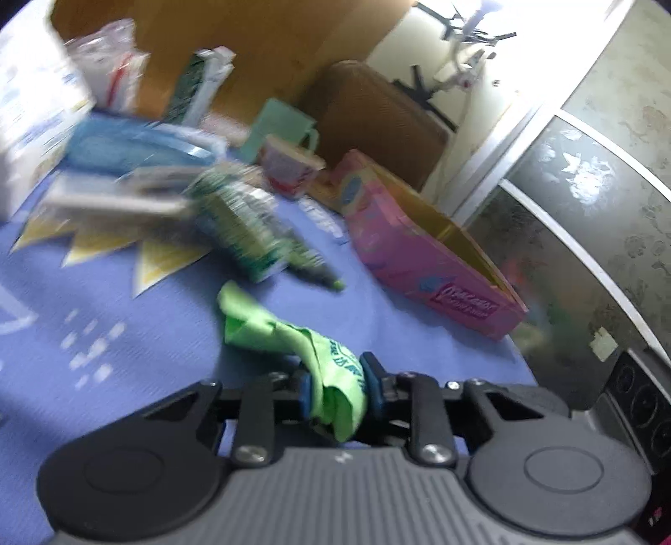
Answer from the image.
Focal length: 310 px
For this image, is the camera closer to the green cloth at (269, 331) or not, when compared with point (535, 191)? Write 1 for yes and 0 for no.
1

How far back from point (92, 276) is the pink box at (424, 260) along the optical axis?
0.197 meters

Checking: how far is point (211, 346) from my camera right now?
0.151 meters

